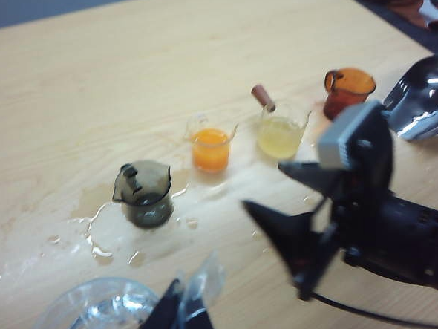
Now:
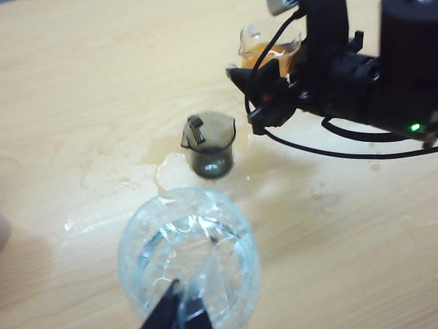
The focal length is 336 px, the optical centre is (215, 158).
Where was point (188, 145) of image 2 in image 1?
[122, 198]
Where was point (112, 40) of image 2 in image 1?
[39, 85]
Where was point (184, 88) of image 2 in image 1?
[118, 133]
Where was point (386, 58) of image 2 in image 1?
moved
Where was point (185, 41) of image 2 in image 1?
[118, 84]
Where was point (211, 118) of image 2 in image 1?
[145, 167]
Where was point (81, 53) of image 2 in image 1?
[3, 100]
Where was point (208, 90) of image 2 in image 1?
[143, 133]
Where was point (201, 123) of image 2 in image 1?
[135, 173]
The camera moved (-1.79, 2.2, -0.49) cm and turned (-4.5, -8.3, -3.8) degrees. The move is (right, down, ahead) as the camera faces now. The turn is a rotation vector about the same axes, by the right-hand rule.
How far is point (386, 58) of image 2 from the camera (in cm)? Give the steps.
Match in image 1: it moved, so can't triangulate
Depth by eye ≈ 22.5 cm
